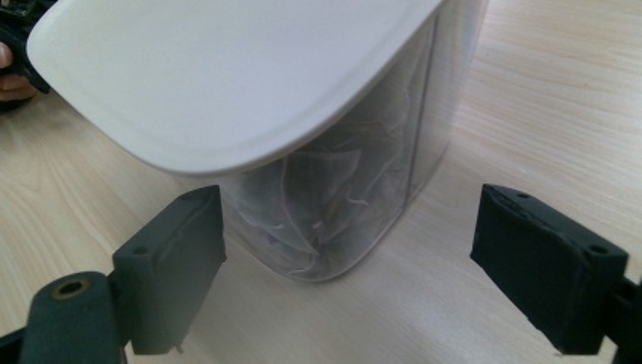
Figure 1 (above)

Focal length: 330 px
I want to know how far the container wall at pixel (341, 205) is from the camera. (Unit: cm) 12.3 cm
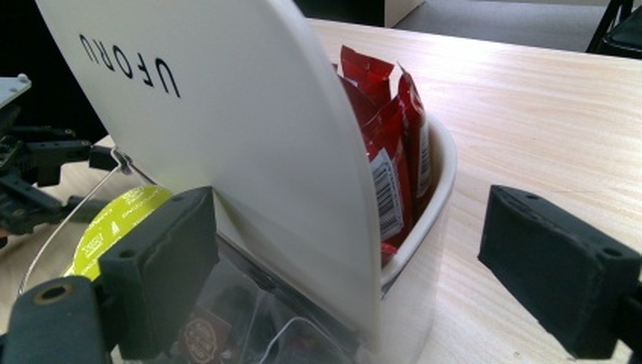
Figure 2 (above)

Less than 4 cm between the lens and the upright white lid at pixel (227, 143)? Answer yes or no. no
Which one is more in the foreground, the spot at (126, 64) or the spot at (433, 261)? the spot at (126, 64)
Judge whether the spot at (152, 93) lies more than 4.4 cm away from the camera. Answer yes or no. yes
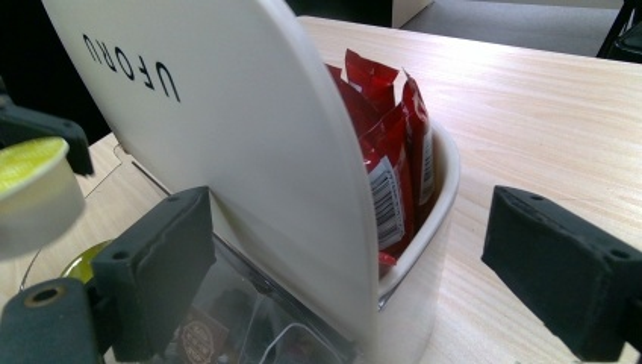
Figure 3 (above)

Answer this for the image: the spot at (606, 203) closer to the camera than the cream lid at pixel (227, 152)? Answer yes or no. no
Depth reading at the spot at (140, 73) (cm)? 8.8 cm
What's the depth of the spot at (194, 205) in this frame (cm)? 7.6 cm
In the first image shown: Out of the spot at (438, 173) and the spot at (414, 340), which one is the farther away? the spot at (438, 173)
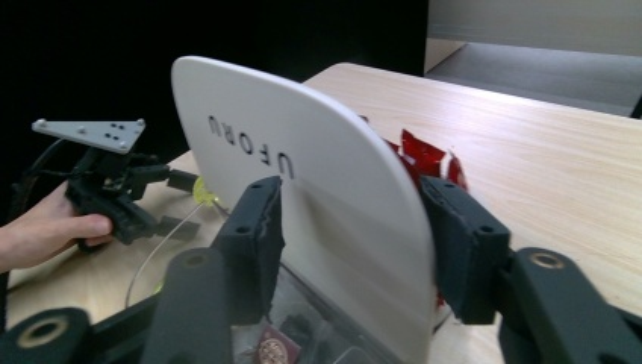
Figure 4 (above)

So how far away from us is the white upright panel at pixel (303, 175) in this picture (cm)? 10.0 cm
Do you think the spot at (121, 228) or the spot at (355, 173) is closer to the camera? the spot at (355, 173)
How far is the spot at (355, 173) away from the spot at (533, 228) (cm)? 26.0 cm
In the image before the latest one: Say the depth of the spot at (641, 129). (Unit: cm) 26.3 cm
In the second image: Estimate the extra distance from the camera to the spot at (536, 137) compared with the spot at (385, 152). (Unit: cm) 18.5 cm
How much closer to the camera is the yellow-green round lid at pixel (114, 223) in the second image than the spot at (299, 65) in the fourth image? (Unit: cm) 93.2 cm
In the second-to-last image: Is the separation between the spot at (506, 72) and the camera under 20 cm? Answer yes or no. no
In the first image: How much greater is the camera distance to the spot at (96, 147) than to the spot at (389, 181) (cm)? 12.5 cm
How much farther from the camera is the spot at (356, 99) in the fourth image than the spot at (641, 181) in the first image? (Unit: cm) 34.0 cm
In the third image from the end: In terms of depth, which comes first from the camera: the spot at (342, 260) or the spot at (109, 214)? the spot at (342, 260)
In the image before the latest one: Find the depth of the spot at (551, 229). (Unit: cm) 7.3 cm
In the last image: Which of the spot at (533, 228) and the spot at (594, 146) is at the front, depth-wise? the spot at (533, 228)
